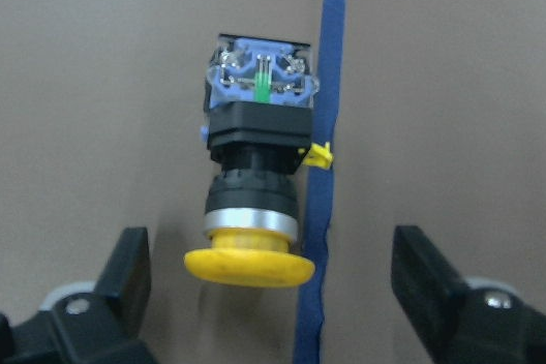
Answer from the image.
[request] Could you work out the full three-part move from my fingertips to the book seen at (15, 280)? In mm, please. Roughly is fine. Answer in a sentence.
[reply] I can't find the book in this picture.
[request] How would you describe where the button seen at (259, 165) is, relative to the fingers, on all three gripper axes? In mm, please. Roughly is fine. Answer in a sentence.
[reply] Shift 4 millimetres left, 30 millimetres up and 5 millimetres back.
